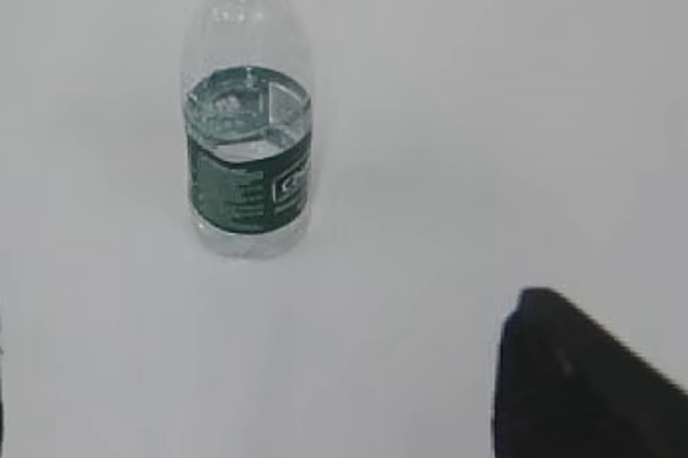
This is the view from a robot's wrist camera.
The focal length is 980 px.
Question: From the fingertips, how far forward (along the gripper axis) is the bottle at pixel (x=248, y=126)? Give it in mm.
Answer: 273

